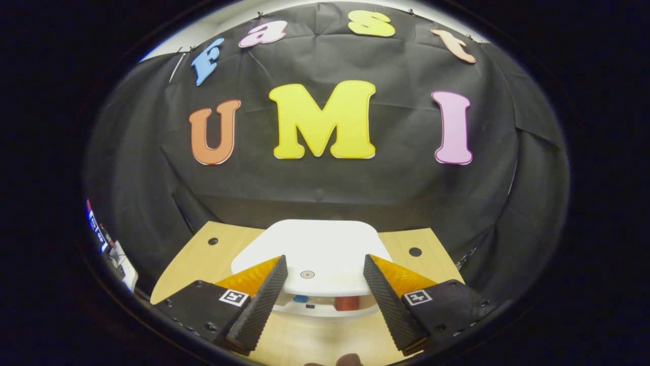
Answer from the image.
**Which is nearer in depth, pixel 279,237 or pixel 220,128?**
pixel 279,237

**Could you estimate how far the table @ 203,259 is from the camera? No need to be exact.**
44 cm

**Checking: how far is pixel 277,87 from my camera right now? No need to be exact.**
43 cm

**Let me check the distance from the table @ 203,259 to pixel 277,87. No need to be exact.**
77 cm

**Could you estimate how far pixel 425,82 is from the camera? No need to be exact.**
35 cm

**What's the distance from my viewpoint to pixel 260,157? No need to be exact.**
53 cm

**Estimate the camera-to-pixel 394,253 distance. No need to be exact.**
51 cm

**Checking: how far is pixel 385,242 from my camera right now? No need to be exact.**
57 cm

